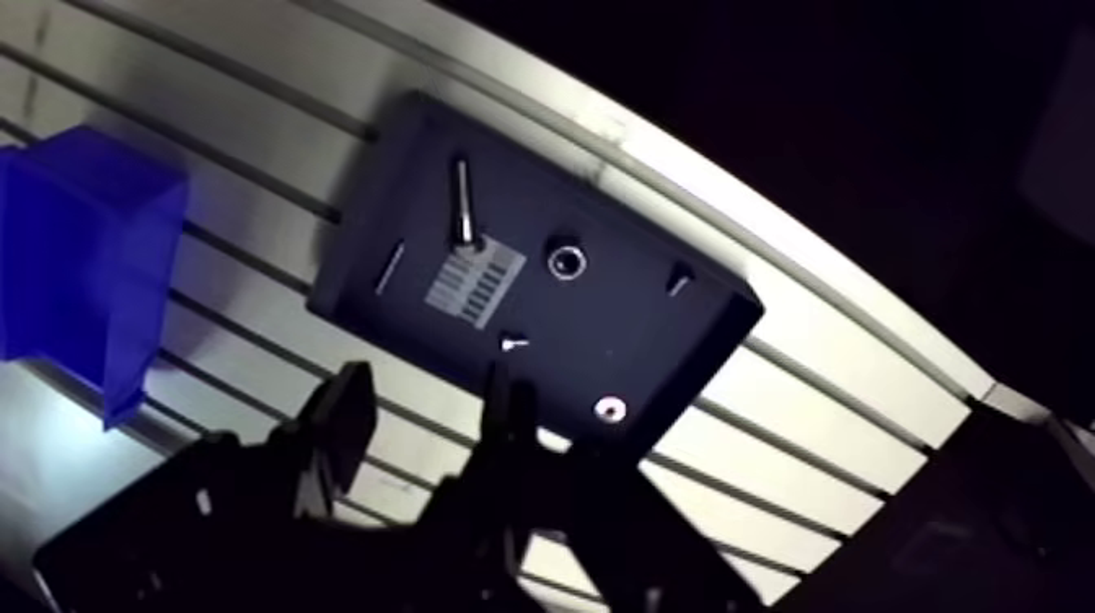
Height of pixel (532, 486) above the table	21.2 centimetres
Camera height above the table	31.0 centimetres
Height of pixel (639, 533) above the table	23.6 centimetres
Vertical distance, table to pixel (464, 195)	1.6 centimetres
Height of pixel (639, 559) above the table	24.3 centimetres
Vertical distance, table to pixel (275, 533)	24.5 centimetres
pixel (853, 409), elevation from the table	0.0 centimetres
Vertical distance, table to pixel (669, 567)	24.5 centimetres
